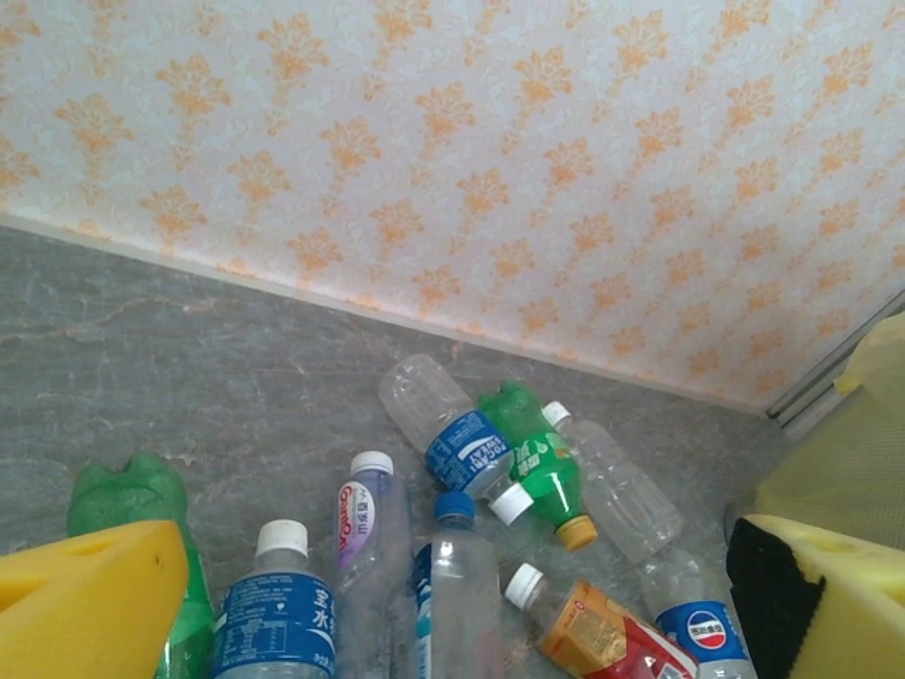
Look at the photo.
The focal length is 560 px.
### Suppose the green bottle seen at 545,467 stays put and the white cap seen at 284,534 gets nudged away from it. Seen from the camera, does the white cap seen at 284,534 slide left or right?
Left

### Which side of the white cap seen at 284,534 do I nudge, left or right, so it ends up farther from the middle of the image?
Right

